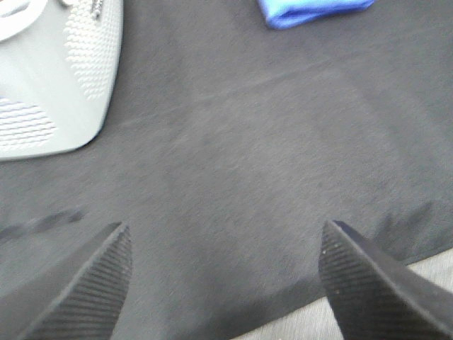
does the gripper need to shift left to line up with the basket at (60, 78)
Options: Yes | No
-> Yes
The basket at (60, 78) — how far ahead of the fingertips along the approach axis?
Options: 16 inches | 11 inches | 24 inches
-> 11 inches
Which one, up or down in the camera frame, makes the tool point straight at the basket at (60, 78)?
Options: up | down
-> up
